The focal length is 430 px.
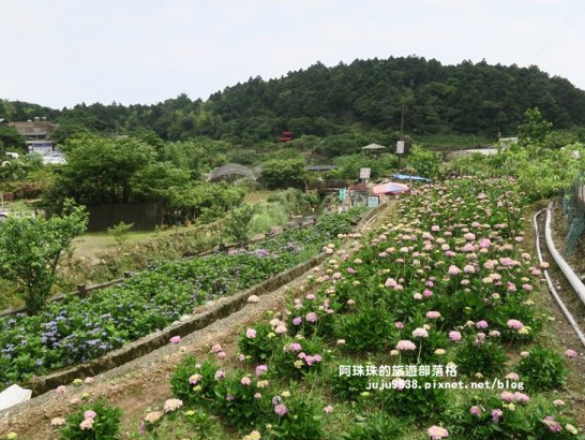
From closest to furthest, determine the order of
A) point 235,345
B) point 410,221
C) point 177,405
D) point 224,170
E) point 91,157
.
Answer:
point 177,405, point 235,345, point 410,221, point 91,157, point 224,170

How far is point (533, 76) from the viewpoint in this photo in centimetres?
5692

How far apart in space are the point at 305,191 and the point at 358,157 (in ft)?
46.5

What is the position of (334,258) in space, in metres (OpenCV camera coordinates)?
(0.67, 0.60, 6.87)

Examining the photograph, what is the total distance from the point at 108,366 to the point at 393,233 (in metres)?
4.77

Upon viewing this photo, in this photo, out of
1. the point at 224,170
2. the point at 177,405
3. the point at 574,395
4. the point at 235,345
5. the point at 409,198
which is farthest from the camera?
the point at 224,170

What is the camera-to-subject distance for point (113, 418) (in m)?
2.78

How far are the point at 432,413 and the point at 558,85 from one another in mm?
60664

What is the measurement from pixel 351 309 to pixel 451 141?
2266 inches

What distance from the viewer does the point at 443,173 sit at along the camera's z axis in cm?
2009

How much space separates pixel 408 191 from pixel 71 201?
397 inches

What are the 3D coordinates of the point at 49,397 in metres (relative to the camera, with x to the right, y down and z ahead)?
(-1.89, 1.38, 3.36)

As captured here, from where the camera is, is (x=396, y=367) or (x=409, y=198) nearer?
(x=396, y=367)

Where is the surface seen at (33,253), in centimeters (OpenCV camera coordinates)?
(-395, 51, 654)

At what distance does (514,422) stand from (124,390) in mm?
2801

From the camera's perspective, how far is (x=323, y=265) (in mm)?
6642

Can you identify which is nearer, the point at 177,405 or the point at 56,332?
the point at 177,405

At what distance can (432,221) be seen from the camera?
826cm

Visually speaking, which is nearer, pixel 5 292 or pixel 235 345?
pixel 235 345

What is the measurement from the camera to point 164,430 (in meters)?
2.90

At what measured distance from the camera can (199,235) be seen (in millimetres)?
14965

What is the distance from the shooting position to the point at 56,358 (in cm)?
452

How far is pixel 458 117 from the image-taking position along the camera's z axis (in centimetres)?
6241
